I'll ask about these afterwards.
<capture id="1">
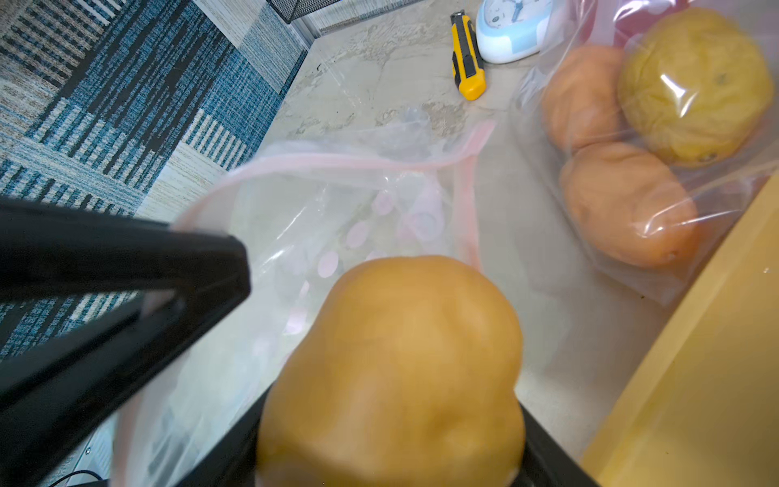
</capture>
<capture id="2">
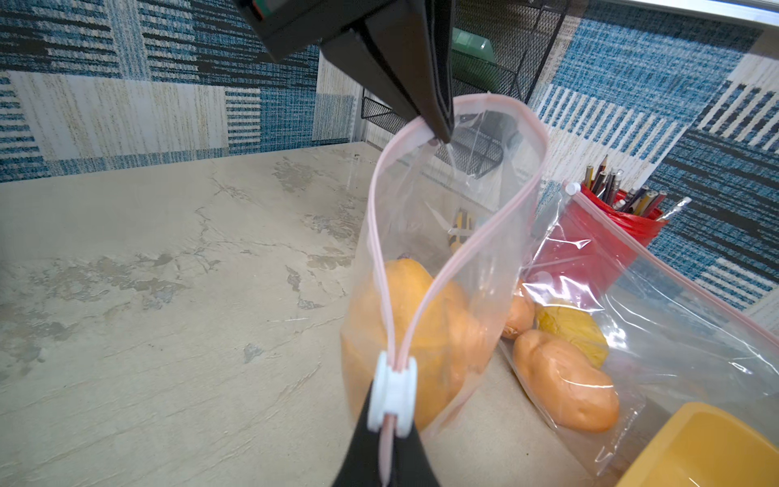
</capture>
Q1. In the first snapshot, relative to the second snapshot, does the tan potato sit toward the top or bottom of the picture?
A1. top

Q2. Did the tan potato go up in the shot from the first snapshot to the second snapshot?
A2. no

